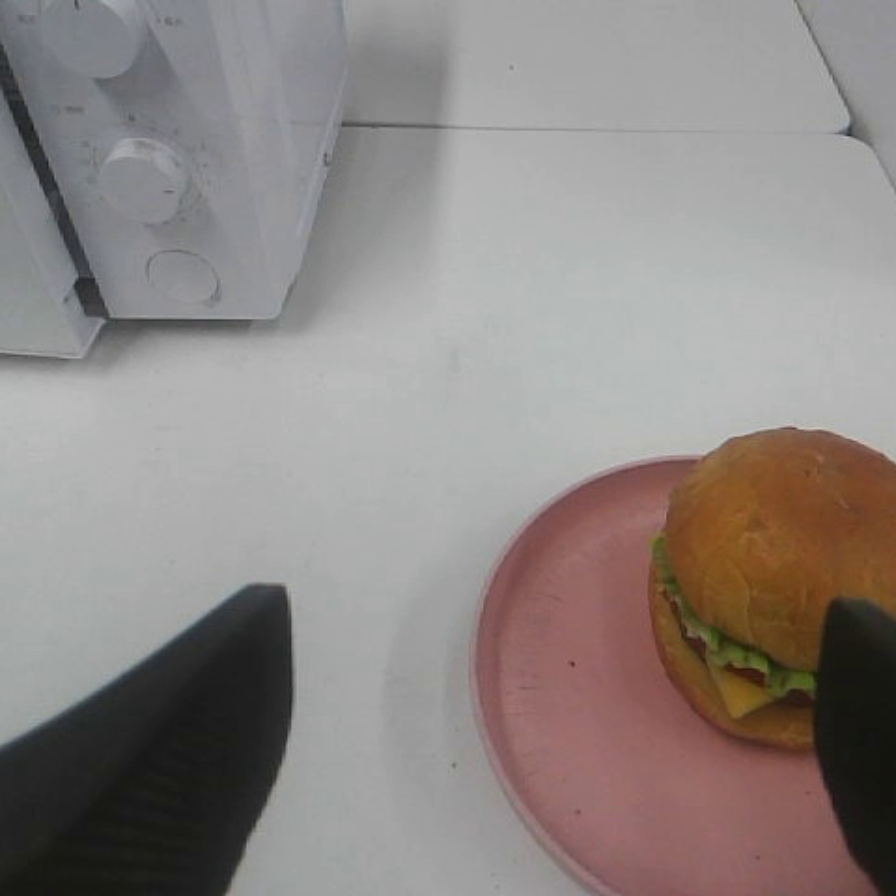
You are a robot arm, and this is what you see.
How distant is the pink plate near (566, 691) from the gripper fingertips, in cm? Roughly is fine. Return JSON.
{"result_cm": 27}
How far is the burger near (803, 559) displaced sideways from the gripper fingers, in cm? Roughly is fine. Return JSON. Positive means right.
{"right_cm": 8}
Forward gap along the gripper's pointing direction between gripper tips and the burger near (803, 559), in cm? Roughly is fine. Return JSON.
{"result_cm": 17}
